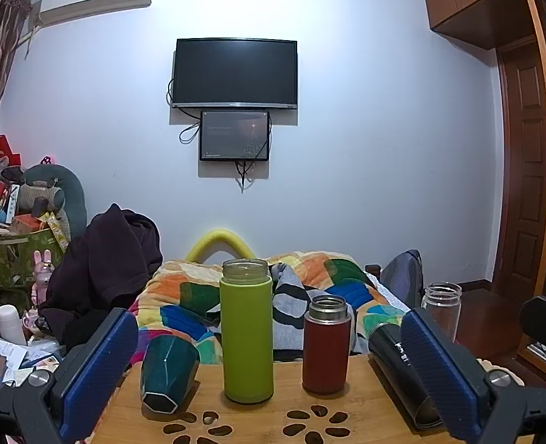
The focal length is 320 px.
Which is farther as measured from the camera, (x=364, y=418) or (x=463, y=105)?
(x=463, y=105)

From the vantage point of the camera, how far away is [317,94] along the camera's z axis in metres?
1.830

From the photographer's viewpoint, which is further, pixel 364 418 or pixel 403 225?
pixel 403 225

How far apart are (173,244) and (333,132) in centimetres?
120.5

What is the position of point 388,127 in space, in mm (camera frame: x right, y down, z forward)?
(760, -618, 1918)

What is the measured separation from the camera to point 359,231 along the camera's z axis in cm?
199.8

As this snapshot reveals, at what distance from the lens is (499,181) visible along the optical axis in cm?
205.3

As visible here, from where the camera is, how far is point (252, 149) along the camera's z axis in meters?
1.779

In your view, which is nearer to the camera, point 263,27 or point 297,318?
point 297,318

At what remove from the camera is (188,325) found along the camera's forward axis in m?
0.770

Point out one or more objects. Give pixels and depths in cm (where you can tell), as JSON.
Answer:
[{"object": "dark teal faceted cup", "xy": [166, 376], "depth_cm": 32.0}, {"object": "clear glass jar", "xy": [440, 302]}, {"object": "black cylindrical flask", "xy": [396, 369], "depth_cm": 35.4}, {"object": "tall lime-green open bottle", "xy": [247, 333], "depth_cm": 34.7}]

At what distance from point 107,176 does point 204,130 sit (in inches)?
26.62

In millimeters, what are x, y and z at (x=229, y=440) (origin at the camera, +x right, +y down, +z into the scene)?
(-47, 236, 281)

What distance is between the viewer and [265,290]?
0.350 meters

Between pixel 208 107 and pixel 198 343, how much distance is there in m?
1.439

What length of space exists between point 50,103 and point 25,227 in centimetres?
88.8

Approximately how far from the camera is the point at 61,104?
63.51 inches

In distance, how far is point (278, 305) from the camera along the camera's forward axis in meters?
0.691
